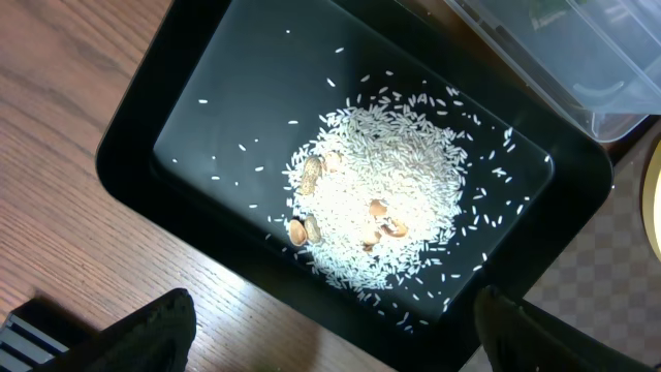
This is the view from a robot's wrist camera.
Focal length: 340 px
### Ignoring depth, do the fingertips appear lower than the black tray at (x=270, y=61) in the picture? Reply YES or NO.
YES

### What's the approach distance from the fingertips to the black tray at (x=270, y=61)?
0.169 m

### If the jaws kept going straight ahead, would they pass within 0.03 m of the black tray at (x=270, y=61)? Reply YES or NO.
NO

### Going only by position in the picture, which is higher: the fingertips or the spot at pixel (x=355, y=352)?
the fingertips

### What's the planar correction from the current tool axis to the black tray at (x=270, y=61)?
left: 0.042 m, up: 0.049 m

